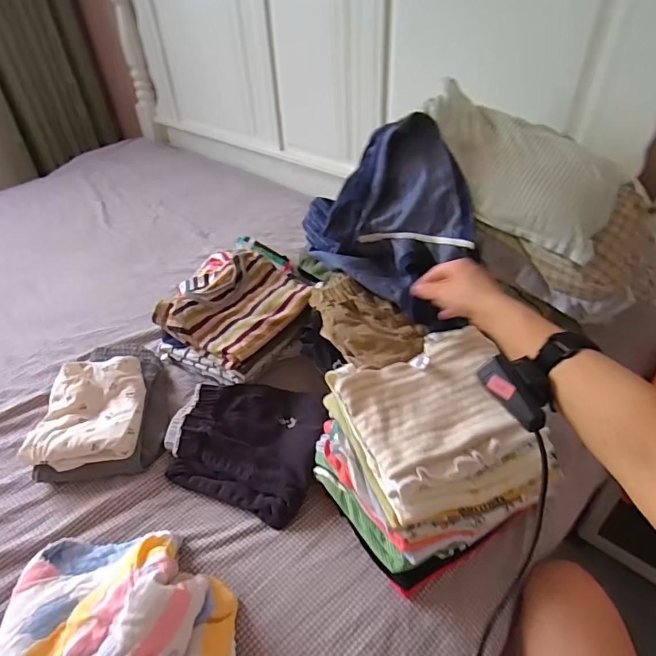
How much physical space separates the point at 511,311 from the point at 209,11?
1.241m

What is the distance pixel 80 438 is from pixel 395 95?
35.66 inches

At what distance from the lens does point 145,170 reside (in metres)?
1.462

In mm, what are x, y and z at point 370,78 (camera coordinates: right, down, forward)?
(94, -557, 1028)

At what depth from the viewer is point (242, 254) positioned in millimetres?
865

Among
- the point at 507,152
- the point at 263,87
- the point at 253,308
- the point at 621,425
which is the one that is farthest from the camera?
the point at 263,87

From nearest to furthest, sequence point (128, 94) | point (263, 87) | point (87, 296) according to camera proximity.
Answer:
point (87, 296), point (263, 87), point (128, 94)

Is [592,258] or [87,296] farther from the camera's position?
[87,296]

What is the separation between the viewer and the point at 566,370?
0.390 metres

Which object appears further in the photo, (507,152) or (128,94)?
(128,94)

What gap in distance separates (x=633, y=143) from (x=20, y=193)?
157.6cm

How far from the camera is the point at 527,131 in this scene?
72.3 cm

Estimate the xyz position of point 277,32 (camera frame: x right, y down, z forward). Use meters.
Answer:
(-0.123, -0.722, 1.126)

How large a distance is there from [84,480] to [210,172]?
104.2cm

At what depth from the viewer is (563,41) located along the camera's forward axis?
0.762 m

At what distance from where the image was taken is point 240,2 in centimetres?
114.9

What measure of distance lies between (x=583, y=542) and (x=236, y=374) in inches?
33.25

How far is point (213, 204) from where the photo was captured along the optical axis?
131.2cm

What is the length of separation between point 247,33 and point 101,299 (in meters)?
0.778

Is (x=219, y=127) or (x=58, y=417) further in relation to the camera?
(x=219, y=127)

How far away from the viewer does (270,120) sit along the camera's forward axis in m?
1.314

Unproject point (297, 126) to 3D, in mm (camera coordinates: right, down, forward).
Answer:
(-82, -545, 1248)

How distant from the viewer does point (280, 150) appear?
4.435 feet
